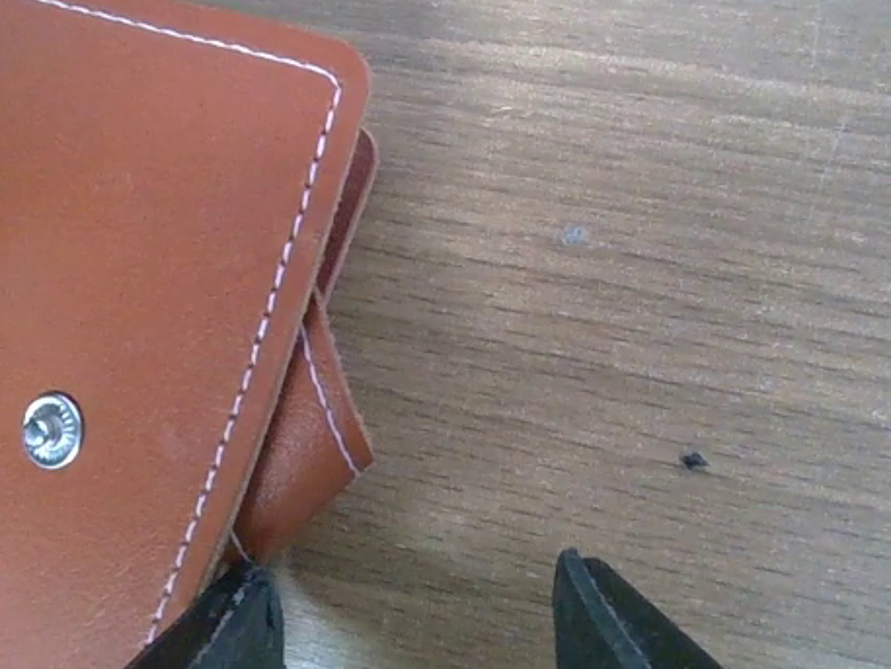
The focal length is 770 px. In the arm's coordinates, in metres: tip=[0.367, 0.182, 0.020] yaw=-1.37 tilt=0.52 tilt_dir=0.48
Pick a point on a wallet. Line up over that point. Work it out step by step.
Wallet: pixel (145, 166)
Where the gripper would land: (428, 584)
Gap right in the picture ≈ -0.029 m
Gap up in the picture ≈ 0.052 m
Picture right, in the arm's axes = (cos(yaw), sin(yaw)) = (cos(-1.37), sin(-1.37)) = (0.199, -0.980)
Picture up, in the arm's axes = (-sin(yaw), cos(yaw)) = (0.980, 0.199)
Move = gap right × picture right + gap up × picture up = -0.029 × (0.199, -0.980) + 0.052 × (0.980, 0.199) = (0.045, 0.039) m
Goal = tip + move = (0.367, 0.182) + (0.045, 0.039) = (0.412, 0.221) m
Length of the move = √(0.045² + 0.039²) = 0.060 m
Lined up to begin with (within 0.02 m)? 0.060 ≥ 0.02, so no
